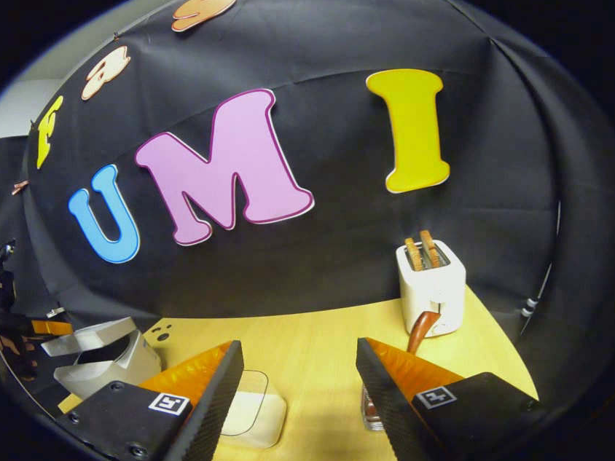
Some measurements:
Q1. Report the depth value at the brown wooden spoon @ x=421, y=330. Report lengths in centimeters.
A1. roughly 26.4 cm

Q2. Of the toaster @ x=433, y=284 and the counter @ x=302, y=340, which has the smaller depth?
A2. the toaster

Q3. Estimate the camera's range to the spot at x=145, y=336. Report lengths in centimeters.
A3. roughly 66.2 cm

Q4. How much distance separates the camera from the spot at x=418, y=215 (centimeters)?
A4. roughly 49.4 cm

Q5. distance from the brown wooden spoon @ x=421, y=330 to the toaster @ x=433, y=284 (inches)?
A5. roughly 5.1 in

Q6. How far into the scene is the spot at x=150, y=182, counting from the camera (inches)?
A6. roughly 17.8 in

